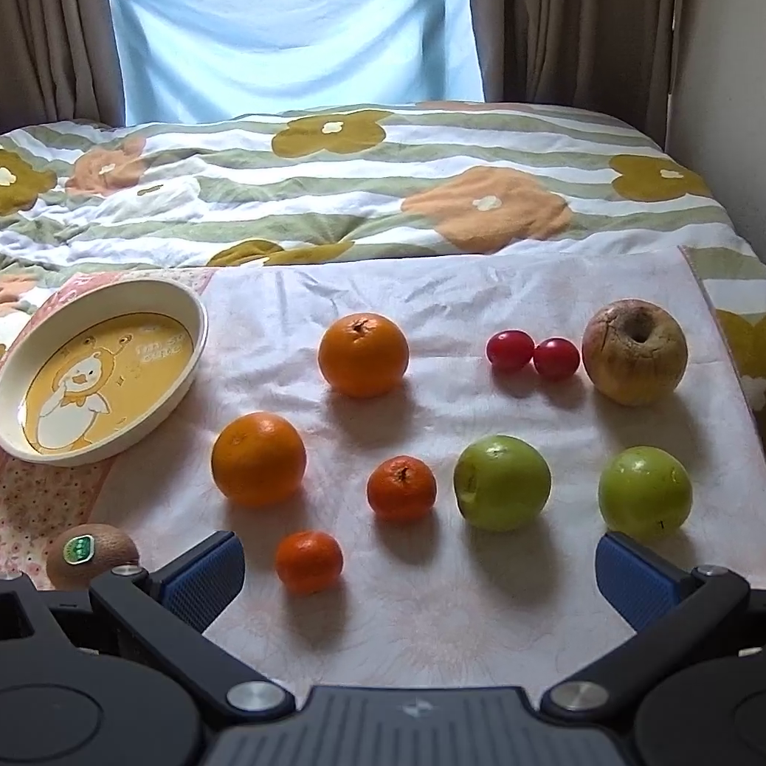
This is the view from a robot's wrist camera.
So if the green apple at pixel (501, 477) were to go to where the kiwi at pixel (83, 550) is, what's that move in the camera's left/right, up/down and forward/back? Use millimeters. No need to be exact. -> left 231 mm, down 44 mm, back 21 mm
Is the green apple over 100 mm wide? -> no
